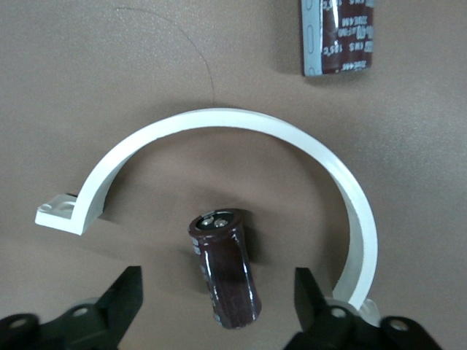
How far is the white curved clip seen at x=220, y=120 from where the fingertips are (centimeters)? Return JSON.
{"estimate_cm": 9.6}
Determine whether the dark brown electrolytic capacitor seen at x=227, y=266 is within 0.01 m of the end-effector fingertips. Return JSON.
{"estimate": false}
